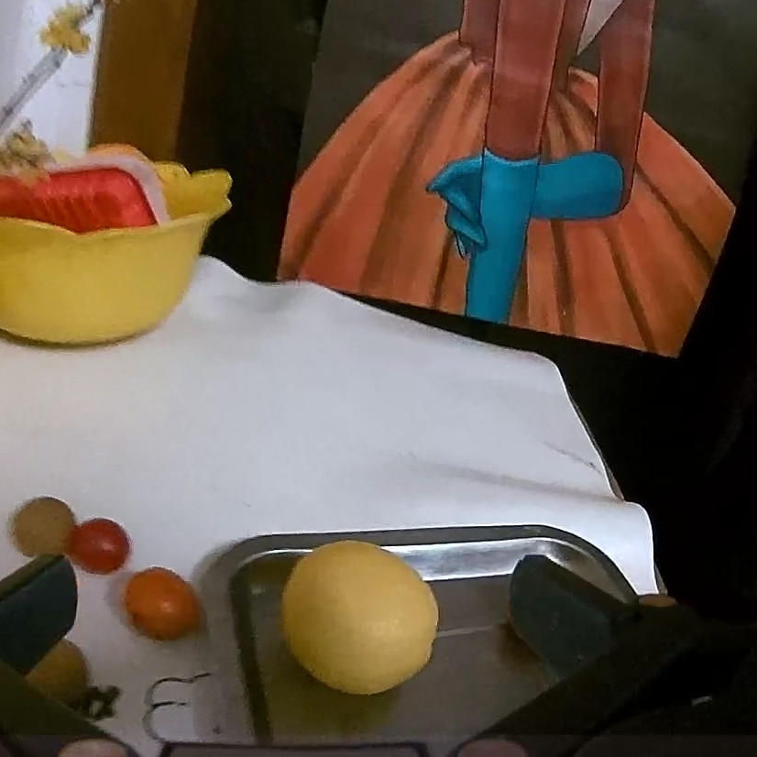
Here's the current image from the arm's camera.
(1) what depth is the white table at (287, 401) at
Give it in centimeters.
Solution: Estimated at 43.3cm.
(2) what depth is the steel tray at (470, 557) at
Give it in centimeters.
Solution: Estimated at 31.8cm.
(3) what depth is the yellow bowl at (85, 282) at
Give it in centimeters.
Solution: Estimated at 39.1cm.
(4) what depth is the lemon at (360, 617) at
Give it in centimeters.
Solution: Estimated at 22.8cm.
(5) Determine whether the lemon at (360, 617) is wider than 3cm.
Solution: Yes.
